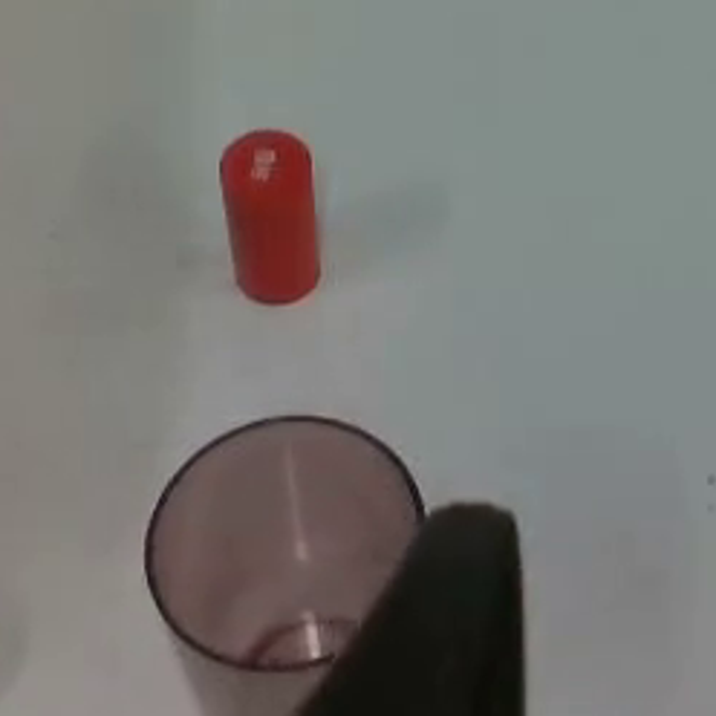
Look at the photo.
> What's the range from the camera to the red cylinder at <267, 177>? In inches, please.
21.8 inches
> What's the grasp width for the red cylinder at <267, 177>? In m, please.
0.026 meters
